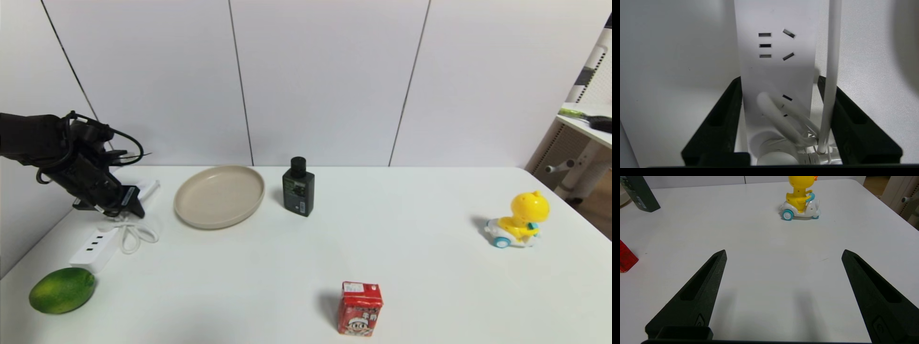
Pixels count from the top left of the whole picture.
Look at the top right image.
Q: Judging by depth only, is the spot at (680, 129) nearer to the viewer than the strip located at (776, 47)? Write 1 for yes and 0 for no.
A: 0
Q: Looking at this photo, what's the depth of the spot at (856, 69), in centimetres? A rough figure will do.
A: It's about 13 cm away.
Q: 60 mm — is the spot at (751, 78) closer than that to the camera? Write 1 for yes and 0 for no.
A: 0
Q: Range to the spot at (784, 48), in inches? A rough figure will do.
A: 4 in from the camera.
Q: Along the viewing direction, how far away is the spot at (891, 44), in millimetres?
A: 120 mm, roughly.
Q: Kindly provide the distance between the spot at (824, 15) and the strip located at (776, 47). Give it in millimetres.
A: Roughly 52 mm in a straight line.
